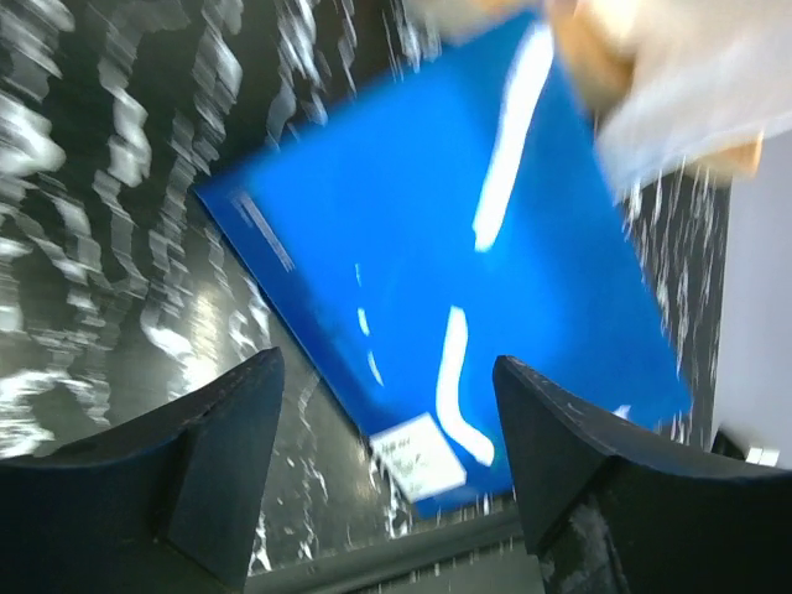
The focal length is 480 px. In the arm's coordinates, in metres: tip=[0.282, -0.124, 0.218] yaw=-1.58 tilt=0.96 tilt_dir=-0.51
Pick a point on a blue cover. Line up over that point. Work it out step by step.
Blue cover: pixel (425, 240)
Where the gripper would land: (214, 309)
Error right in the picture ≈ 0.109 m
Error up in the picture ≈ 0.048 m
Picture right, in the arm's axes = (cos(yaw), sin(yaw)) = (cos(-1.58), sin(-1.58)) = (-0.009, -1.000)
Picture up, in the arm's axes = (-sin(yaw), cos(yaw)) = (1.000, -0.009)
Move = error right * picture right + error up * picture up = 0.109 * (-0.009, -1.000) + 0.048 * (1.000, -0.009) = (0.047, -0.109) m
Target = tip + move = (0.282, -0.124) + (0.047, -0.109) = (0.329, -0.233) m
Distance to move = sqrt(0.047^2 + (-0.109)^2) = 0.119 m
Lined up before the move (within 0.02 m)? 0.119 >= 0.02, so no
